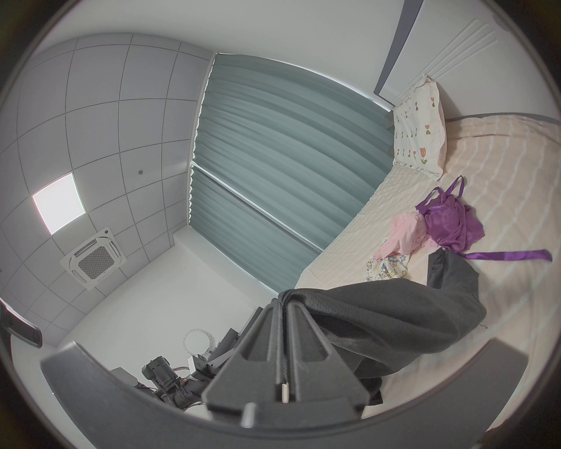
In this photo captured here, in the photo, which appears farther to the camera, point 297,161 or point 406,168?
point 297,161

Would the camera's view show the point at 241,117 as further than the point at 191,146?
No

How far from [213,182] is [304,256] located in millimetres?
1879

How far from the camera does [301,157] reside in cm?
160.4

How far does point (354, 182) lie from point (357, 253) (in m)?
0.953

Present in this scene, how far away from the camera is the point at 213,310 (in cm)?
254.0

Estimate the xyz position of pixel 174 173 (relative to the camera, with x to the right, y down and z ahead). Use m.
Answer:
(-1.758, -0.861, 2.146)

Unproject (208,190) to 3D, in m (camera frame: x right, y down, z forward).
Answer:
(-1.255, -0.604, 2.464)

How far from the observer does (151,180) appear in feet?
5.909

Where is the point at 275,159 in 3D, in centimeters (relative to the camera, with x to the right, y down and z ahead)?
(-5.5, -78.4, 173.5)

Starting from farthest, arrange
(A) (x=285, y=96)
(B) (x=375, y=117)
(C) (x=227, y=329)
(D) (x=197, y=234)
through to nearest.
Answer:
1. (D) (x=197, y=234)
2. (C) (x=227, y=329)
3. (A) (x=285, y=96)
4. (B) (x=375, y=117)

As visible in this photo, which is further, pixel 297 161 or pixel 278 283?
pixel 278 283

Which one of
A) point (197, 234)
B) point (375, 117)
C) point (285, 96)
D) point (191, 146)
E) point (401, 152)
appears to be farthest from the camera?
point (197, 234)

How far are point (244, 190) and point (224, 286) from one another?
6.647 feet

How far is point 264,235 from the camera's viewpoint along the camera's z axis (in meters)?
2.394

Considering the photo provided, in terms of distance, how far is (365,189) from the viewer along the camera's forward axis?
1482mm

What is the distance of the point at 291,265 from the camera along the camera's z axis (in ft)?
8.173

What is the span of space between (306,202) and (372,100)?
1.317m

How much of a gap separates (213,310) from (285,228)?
215.2cm

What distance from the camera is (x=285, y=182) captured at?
1827 millimetres

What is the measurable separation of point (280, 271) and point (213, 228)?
62.06 inches

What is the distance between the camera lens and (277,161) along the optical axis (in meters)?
1.740

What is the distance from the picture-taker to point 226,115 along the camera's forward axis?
5.487 ft
